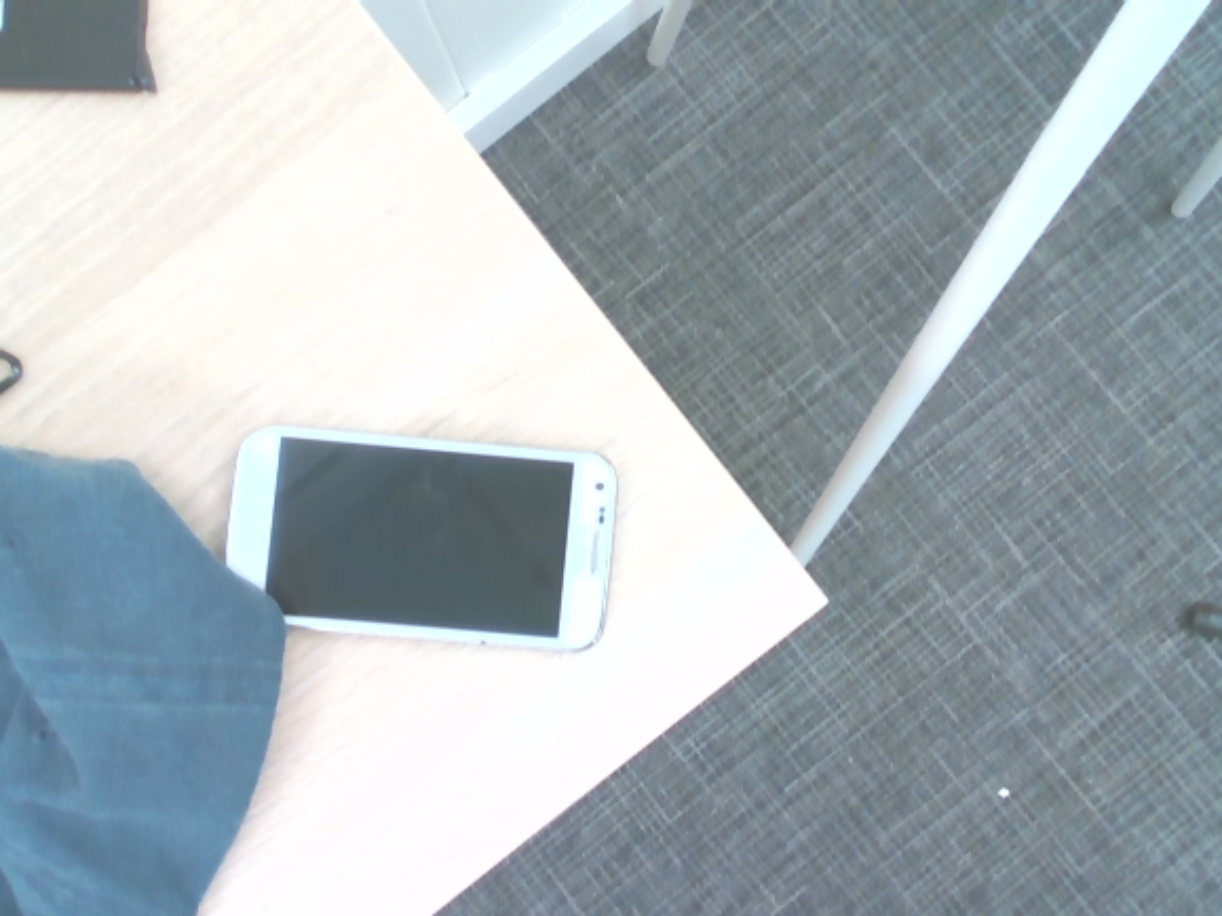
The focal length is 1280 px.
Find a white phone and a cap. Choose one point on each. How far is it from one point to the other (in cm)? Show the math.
White phone: at (429, 535), depth ≈ 43.4 cm
Cap: at (89, 720), depth ≈ 41.4 cm
Offset in the image plane ≈ 12.0 cm
Depth offset = 43.4 - 41.4 = 2.0 cm
Total distance = √(offset in the image plane² + depth offset²) = √(12.0² + 2.0²) = 12.2 cm
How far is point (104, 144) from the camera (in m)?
0.441
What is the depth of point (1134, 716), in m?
1.057
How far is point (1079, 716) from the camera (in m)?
1.057
